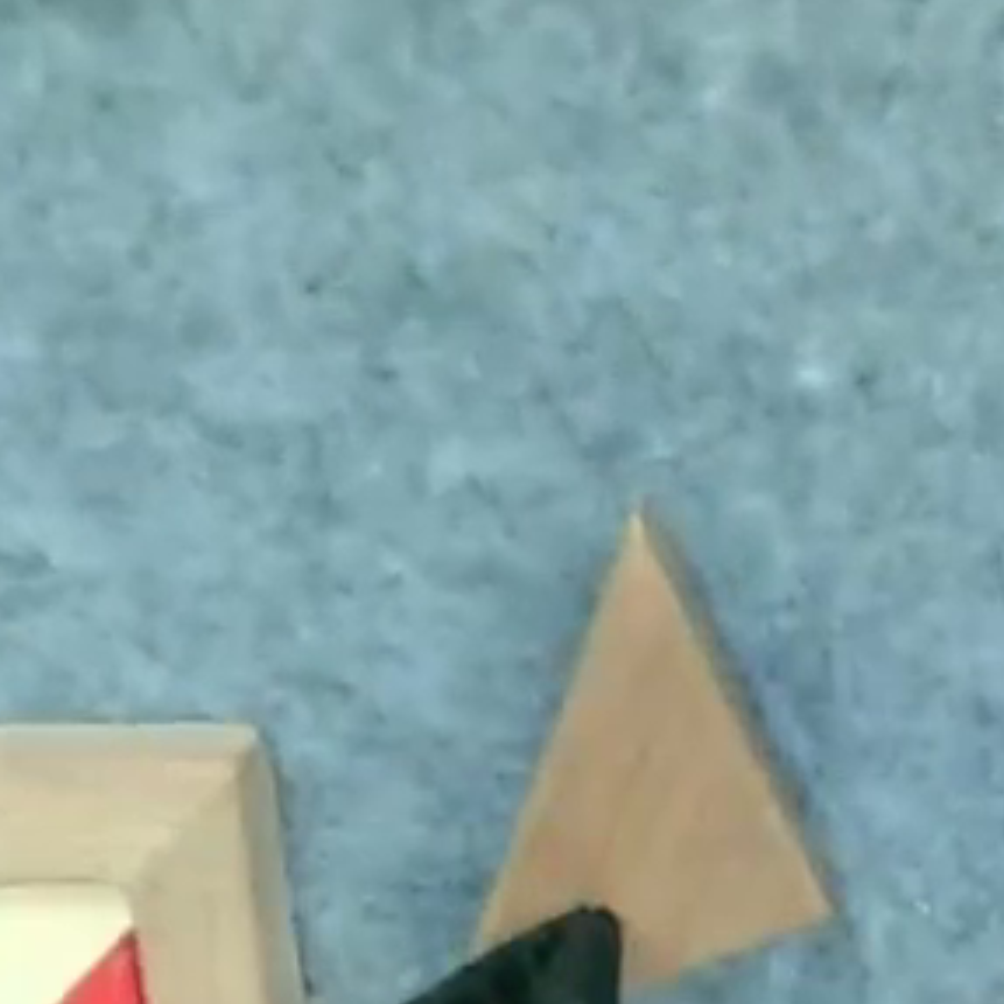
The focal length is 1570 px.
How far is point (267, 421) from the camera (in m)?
0.116
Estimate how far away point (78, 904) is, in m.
0.127
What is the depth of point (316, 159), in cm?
11.0
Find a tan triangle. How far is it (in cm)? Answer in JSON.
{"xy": [655, 788], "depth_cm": 12.4}
